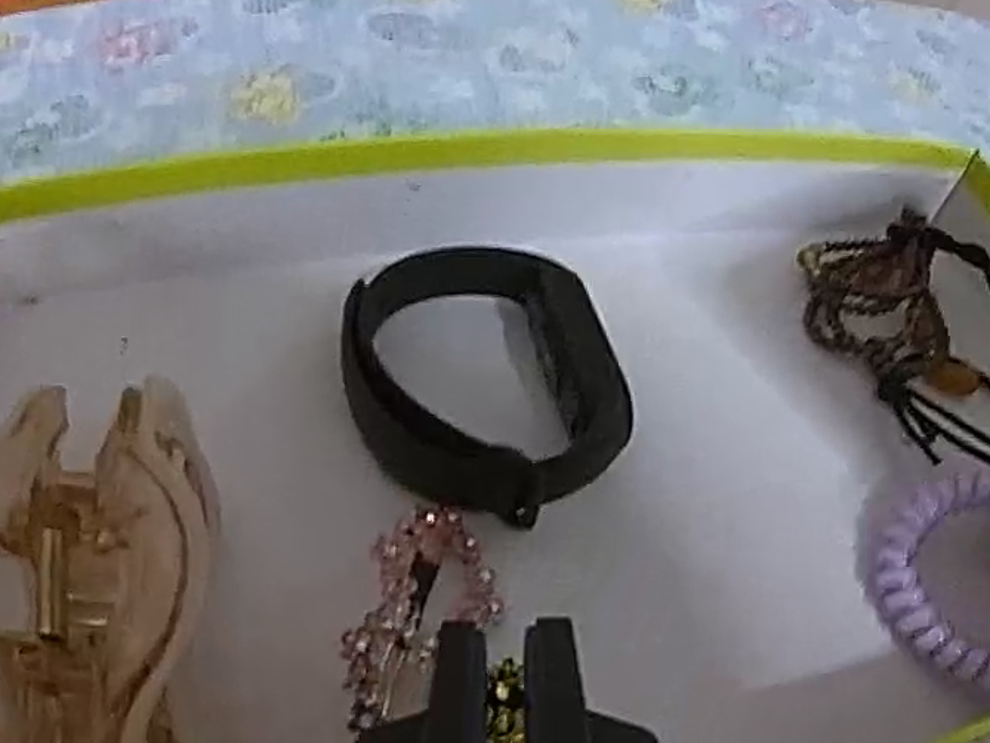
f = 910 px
In the camera's frame, with x right, y down, z forward, what is the (x, y, z) position of the black wristband in mm? (-9, 10, 167)
